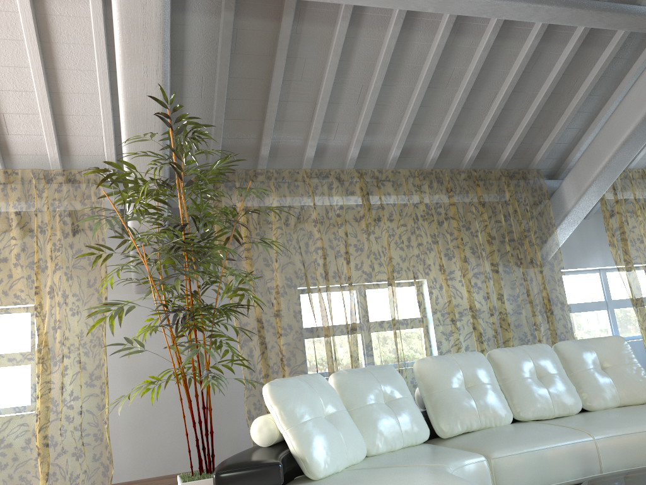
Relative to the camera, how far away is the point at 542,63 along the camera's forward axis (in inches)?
196

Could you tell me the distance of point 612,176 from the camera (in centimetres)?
556

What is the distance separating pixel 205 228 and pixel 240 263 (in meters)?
7.30

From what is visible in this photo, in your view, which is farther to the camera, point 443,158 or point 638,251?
point 638,251

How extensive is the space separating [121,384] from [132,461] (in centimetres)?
67

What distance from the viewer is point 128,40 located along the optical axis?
334cm

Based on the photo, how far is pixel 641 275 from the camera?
37.8 feet

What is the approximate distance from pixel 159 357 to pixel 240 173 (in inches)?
250

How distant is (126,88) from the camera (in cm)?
358

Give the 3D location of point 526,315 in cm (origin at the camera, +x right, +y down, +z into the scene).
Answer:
(380, 136, 1045)

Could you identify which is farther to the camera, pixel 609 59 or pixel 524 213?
pixel 524 213

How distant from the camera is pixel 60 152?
4545 millimetres

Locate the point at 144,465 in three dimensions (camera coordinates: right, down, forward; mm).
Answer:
(-1583, 1976, 4970)

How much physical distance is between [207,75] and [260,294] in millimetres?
6907

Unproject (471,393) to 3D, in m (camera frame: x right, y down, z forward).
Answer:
(0.79, 0.80, 2.98)

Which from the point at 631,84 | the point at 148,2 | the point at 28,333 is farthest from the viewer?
the point at 28,333

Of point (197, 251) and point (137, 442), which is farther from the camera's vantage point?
point (137, 442)

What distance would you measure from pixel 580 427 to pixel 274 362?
810 cm

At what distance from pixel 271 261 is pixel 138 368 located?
231 inches

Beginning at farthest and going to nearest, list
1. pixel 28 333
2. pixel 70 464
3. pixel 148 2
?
1. pixel 28 333
2. pixel 70 464
3. pixel 148 2

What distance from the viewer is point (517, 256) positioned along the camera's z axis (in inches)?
424

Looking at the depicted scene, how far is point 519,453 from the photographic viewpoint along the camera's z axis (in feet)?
8.15

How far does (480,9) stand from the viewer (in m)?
4.09
